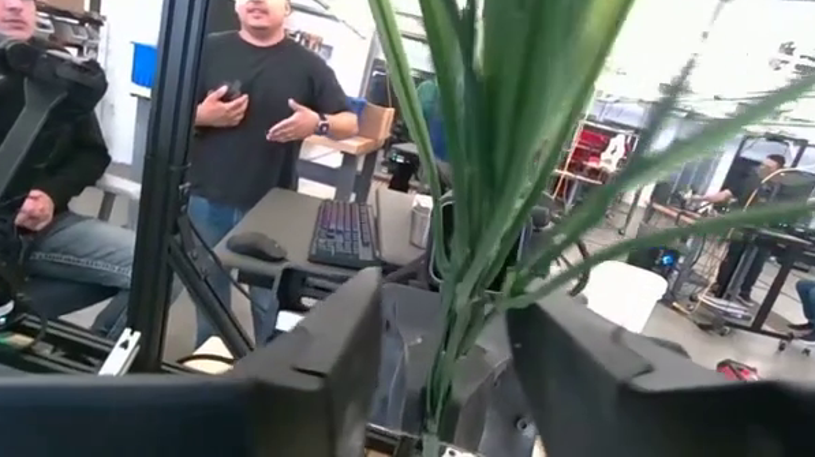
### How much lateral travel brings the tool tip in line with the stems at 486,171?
right 0.8 centimeters

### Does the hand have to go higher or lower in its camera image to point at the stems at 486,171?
up

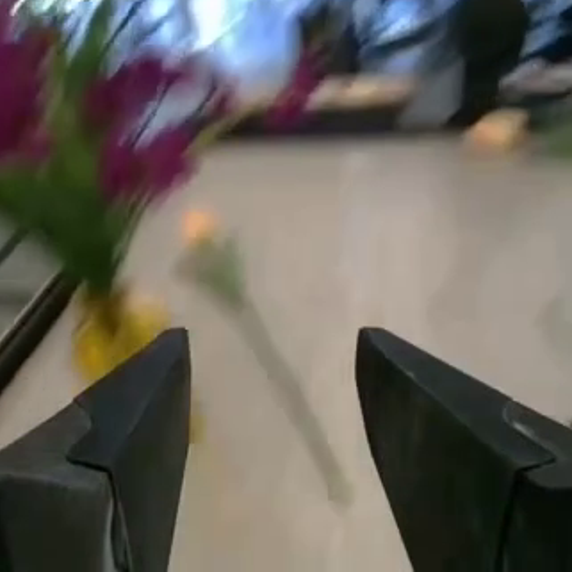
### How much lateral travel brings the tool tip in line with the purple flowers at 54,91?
left 8.1 centimeters

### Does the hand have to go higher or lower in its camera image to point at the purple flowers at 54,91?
up

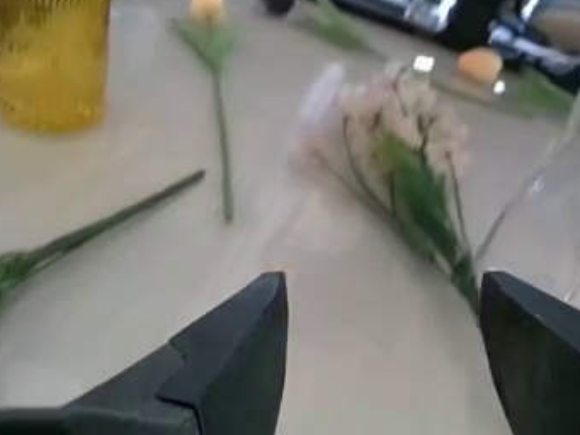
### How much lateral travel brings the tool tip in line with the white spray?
right 3.4 centimeters

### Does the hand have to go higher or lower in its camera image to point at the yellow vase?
up

